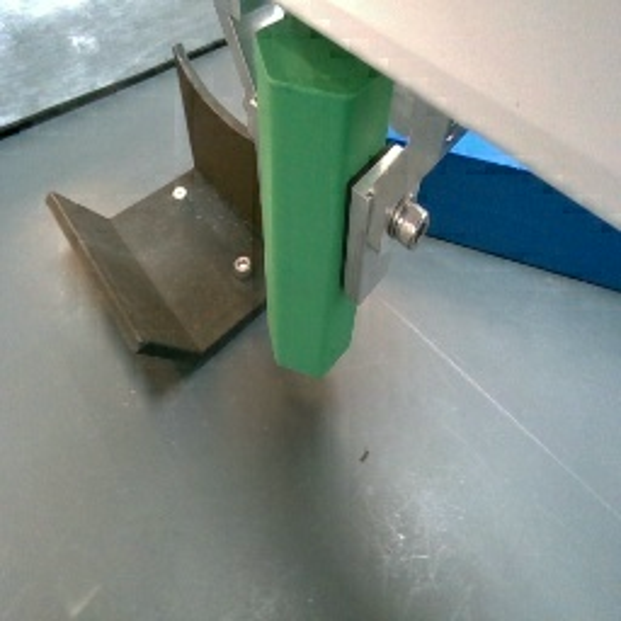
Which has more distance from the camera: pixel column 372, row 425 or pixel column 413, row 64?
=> pixel column 372, row 425
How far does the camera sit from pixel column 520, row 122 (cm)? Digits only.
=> 6.6
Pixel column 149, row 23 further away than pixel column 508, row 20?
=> Yes.
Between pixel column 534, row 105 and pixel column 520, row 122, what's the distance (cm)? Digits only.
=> 0.3
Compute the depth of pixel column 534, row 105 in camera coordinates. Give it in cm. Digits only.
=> 6.4
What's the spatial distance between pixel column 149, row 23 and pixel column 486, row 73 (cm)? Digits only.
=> 41.7
